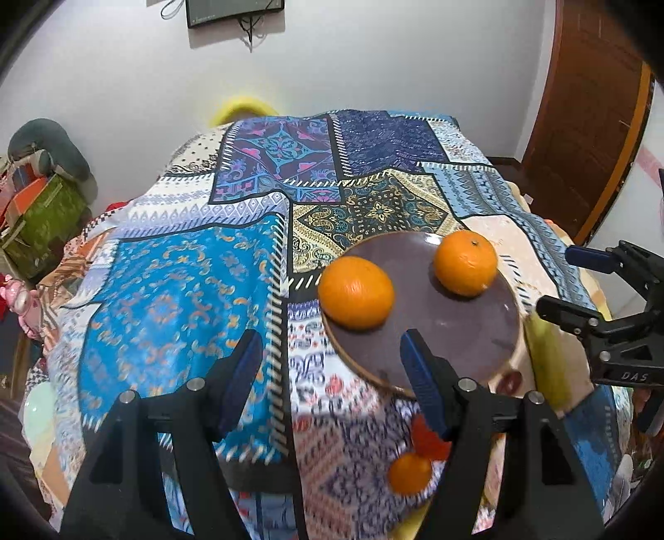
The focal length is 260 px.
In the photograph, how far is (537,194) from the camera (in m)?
1.480

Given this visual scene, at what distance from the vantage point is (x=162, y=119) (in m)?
0.826

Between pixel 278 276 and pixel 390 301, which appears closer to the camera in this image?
pixel 390 301

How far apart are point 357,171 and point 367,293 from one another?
26.5 centimetres

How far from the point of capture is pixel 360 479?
5.37 inches

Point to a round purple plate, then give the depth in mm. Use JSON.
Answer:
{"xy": [465, 332], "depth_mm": 208}

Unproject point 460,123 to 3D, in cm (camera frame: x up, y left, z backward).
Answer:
(93.3, -82.4, -131.2)

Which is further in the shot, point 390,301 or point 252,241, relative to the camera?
point 252,241

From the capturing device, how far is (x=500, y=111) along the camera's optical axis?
1.275 meters

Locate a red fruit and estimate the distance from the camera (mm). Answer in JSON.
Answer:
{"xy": [430, 440], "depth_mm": 125}

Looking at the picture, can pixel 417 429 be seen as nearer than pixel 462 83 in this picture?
Yes

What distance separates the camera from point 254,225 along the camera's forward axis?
11.57 inches

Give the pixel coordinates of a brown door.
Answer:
(589, 108)

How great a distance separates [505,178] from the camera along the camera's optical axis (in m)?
1.559

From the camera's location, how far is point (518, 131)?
1.446 meters

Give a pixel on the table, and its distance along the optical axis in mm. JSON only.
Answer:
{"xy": [179, 283], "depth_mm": 219}

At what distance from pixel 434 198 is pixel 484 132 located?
64.84 inches

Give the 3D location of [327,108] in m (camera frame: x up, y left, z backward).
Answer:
(0.779, 0.030, -1.079)

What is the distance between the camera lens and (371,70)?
964mm

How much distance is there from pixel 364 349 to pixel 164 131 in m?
1.270

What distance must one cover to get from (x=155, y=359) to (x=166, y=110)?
1.179 m
